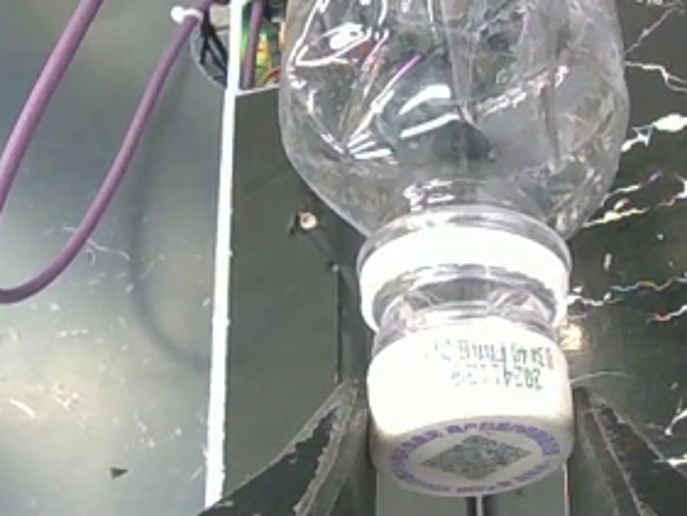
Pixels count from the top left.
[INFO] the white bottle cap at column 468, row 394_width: 3 centimetres
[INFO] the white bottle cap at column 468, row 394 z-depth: 13 centimetres
